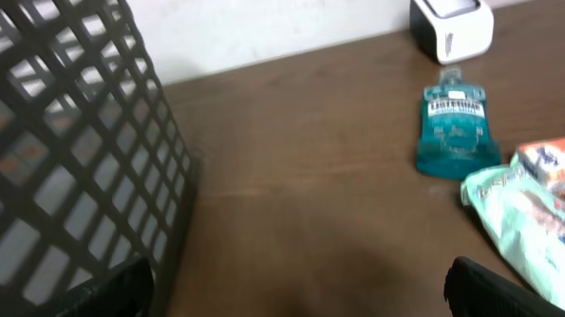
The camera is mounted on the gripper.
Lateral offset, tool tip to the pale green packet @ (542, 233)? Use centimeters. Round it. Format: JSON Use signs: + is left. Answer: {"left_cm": -18}
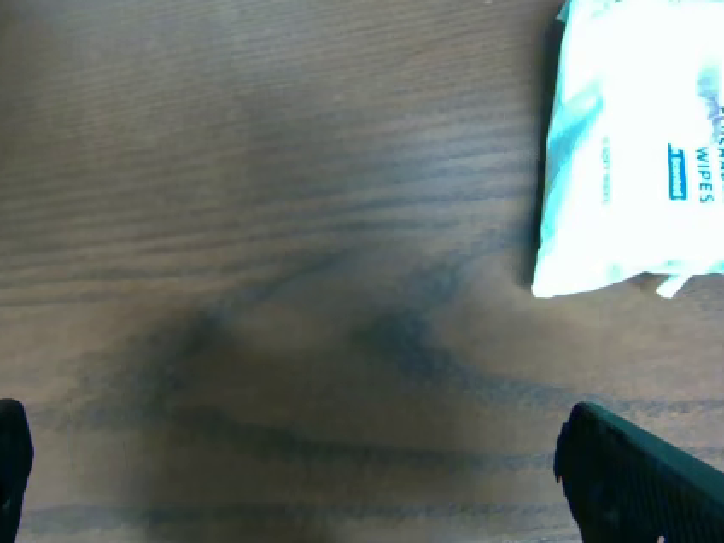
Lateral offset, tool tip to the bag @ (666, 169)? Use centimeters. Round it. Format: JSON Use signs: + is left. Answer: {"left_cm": -11}
